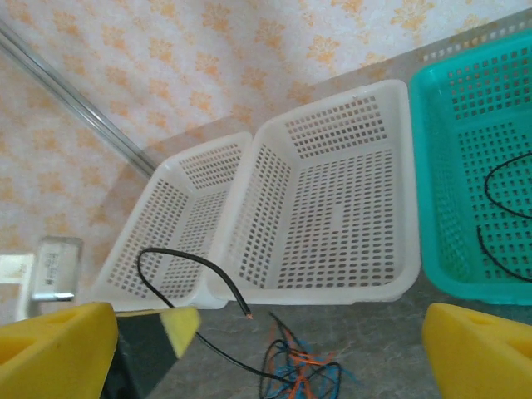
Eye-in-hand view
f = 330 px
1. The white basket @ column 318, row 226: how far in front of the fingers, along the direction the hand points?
37.7 cm forward.
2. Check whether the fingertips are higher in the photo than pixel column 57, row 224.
No.
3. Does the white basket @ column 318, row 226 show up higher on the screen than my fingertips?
Yes.
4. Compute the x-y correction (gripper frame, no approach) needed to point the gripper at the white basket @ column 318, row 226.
You'd move 7.8 cm to the right and 19.7 cm down.
